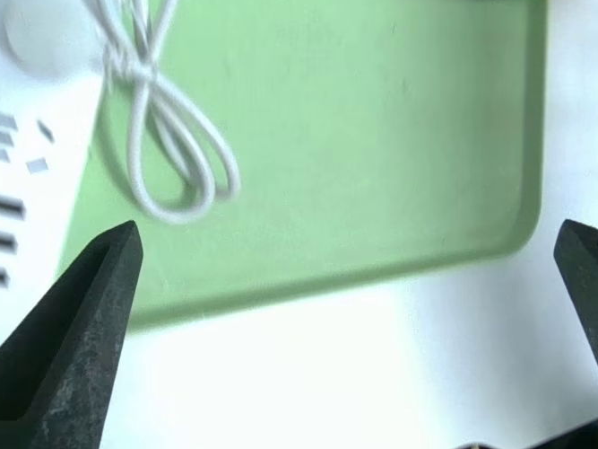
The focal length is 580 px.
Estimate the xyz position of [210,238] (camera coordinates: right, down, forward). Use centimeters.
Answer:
(-4.7, 0.8, 30.7)

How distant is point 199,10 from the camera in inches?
11.41

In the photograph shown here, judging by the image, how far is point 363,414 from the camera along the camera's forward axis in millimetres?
373

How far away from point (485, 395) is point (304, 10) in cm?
29.8

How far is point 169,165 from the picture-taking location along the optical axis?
29.2cm

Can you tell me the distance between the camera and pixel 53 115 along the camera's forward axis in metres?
0.236

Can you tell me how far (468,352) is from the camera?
1.348ft

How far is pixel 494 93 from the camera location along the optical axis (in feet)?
1.282

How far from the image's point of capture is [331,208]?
341 mm

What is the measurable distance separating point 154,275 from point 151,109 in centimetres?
8.3

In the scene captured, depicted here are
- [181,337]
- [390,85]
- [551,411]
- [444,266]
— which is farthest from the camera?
[551,411]

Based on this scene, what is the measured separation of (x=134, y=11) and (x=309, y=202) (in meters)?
0.139

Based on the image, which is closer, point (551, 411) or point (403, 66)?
point (403, 66)

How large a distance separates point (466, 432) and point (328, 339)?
15.0cm

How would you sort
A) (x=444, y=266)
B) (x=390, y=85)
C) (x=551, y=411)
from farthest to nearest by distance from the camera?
(x=551, y=411) → (x=444, y=266) → (x=390, y=85)

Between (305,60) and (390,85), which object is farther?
(390,85)

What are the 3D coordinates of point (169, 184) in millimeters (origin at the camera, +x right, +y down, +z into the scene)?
(-66, -20, 293)

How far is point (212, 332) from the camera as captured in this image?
0.315m

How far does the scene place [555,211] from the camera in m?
0.435

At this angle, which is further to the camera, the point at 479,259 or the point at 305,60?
the point at 479,259

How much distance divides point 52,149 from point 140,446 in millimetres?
164

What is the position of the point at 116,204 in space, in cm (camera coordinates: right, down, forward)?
(-8.9, -1.0, 28.1)
